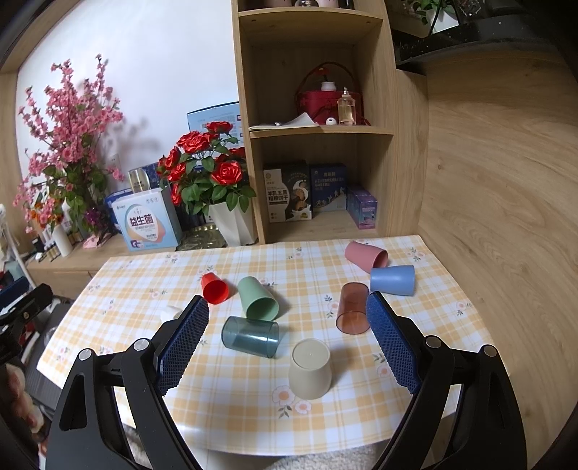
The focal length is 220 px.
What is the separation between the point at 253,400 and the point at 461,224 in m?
0.615

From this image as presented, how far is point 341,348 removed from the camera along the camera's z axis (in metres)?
0.378

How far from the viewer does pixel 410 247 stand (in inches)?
24.93

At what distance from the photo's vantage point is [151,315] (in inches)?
18.60

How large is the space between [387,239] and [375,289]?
0.887ft

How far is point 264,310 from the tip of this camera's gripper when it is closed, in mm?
363

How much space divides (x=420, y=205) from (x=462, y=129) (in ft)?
1.049

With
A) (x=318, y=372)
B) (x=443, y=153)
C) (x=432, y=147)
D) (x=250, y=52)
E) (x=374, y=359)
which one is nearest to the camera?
(x=318, y=372)

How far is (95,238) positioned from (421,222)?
5.214 feet

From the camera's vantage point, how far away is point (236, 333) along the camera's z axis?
14.24 inches

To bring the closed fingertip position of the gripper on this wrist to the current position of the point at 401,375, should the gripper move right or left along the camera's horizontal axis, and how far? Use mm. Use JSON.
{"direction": "right", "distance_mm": 45}

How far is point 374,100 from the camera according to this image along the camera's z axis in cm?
59.2

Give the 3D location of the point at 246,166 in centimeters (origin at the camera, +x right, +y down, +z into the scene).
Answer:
(-11.9, -22.2, 64.8)

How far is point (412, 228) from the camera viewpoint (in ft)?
2.257

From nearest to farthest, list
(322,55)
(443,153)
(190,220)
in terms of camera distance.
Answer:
1. (443,153)
2. (322,55)
3. (190,220)

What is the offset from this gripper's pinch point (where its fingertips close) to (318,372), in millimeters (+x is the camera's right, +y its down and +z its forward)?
(43, 138, 126)

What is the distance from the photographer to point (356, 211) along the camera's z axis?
817mm

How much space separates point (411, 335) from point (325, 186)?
87.6 centimetres

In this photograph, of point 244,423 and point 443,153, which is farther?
point 443,153

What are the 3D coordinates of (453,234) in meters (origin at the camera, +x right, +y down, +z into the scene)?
(0.460, -0.014, 0.482)

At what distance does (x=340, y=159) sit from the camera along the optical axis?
905 mm

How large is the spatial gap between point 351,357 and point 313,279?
23.8 cm

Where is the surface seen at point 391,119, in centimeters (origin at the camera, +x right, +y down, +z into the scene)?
(30.6, -34.7, 52.5)

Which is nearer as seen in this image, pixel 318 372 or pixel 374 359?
pixel 318 372

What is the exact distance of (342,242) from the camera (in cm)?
69.5

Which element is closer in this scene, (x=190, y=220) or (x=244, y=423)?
(x=244, y=423)

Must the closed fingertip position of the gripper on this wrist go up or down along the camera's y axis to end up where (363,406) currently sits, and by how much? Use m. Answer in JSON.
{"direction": "down", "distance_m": 0.232}
